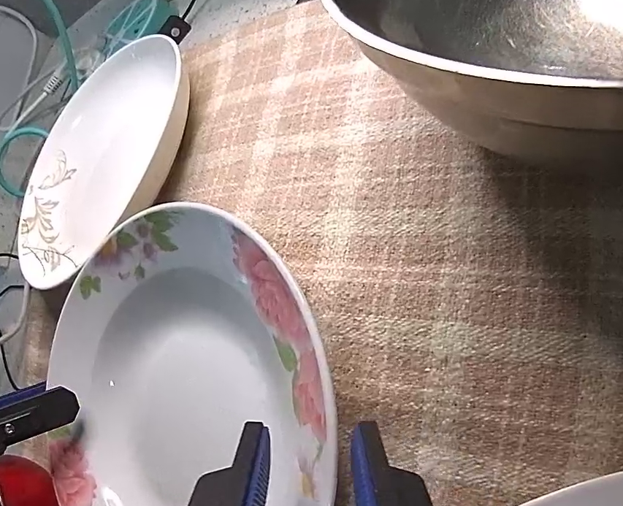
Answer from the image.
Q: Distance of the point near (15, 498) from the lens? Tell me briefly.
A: The point near (15, 498) sits about 18.0 cm away.
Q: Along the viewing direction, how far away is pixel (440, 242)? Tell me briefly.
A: It's 14.8 cm away.
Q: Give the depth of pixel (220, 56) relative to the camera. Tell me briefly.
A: Around 25.6 cm.
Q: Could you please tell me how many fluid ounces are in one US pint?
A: There are 16 US fluid ounces in one US pint.
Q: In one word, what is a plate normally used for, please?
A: Eating
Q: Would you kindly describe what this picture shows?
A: A gripper reaches over a table covered with a brown checked cloth, where patterned white dishes and a large metal bowl are set out.
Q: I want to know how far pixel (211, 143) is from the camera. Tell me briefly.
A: Close to 23.1 cm.
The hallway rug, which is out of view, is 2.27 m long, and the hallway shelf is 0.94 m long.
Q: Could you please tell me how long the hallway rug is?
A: The hallway rug is 2.27 m long.
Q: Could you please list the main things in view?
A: Patterned dishes, metal bowl, checked cloth, cables, gripper
